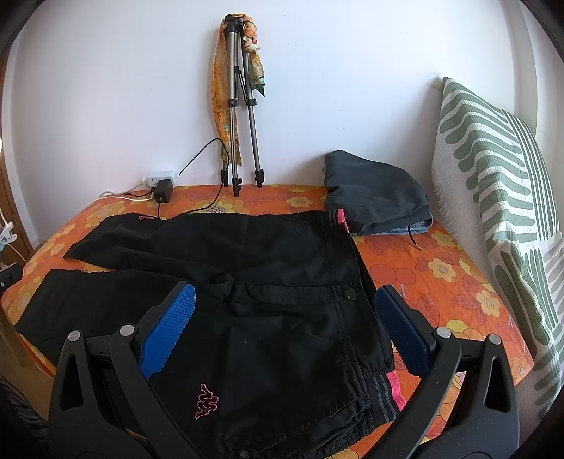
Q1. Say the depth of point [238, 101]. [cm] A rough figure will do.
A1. 48

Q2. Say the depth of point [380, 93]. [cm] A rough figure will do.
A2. 48

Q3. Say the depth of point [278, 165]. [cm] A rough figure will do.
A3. 63

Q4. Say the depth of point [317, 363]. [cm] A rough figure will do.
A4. 21

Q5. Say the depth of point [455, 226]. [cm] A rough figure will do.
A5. 42

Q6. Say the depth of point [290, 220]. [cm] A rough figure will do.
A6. 41

